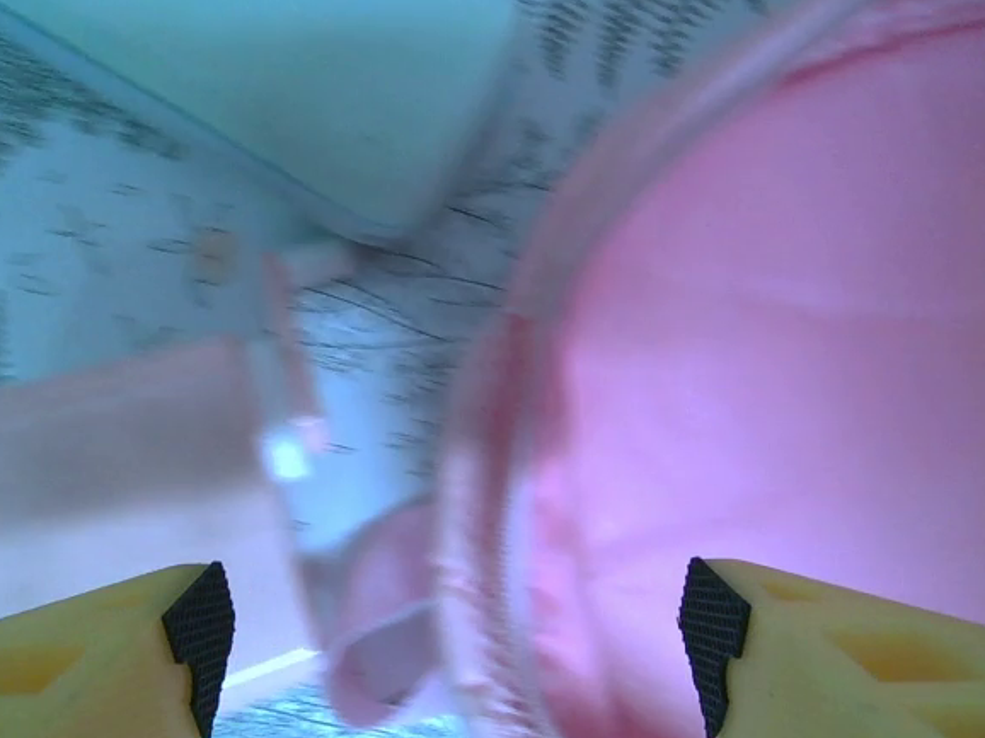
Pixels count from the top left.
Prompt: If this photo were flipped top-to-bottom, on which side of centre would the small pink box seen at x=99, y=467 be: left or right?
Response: Left.

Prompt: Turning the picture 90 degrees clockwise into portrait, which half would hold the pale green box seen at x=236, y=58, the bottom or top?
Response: Top.

